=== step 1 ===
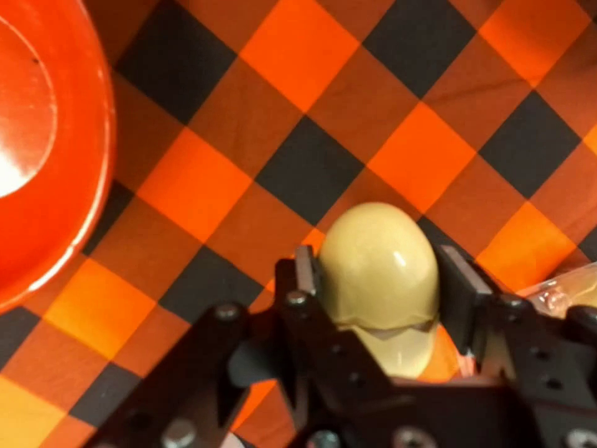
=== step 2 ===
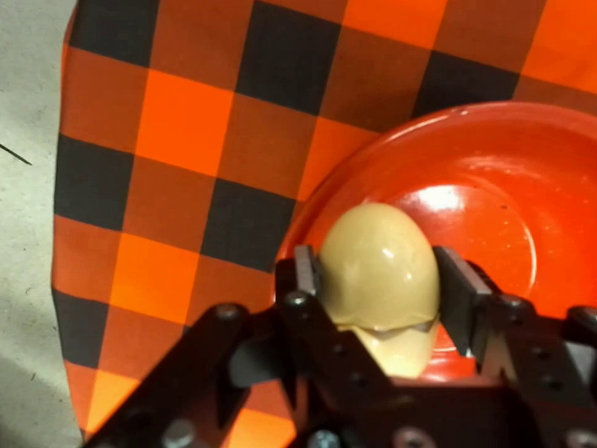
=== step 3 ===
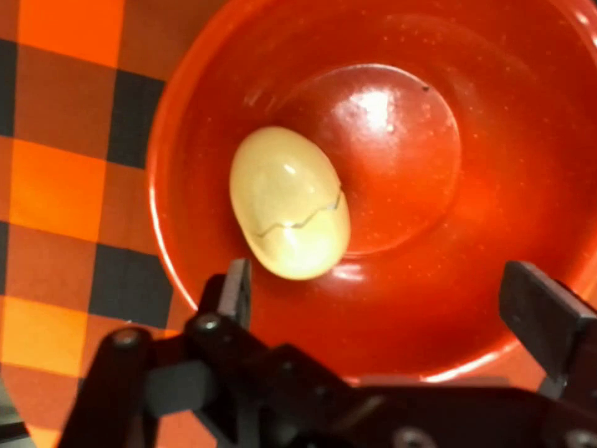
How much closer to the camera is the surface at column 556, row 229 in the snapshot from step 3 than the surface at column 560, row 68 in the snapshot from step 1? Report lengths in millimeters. 42
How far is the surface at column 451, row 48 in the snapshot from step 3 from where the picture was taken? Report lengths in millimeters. 176
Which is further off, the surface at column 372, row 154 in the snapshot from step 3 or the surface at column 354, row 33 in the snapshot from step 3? surface at column 372, row 154 in the snapshot from step 3
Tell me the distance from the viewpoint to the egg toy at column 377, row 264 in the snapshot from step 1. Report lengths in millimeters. 150
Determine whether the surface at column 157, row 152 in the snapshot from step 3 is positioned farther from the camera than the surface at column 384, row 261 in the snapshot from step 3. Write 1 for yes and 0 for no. 0
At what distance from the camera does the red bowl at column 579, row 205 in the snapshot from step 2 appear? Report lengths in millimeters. 194
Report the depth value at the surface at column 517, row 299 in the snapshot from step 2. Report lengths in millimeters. 129
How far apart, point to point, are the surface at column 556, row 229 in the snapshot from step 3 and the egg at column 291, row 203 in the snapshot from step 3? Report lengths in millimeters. 106
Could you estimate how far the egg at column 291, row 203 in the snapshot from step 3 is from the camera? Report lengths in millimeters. 170
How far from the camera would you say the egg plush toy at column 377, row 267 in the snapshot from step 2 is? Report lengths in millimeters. 148
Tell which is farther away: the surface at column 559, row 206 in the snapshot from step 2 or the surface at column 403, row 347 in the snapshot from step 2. surface at column 559, row 206 in the snapshot from step 2
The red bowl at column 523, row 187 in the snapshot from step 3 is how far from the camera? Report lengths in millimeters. 191
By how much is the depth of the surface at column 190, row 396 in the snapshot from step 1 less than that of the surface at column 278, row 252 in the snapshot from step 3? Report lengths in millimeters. 87
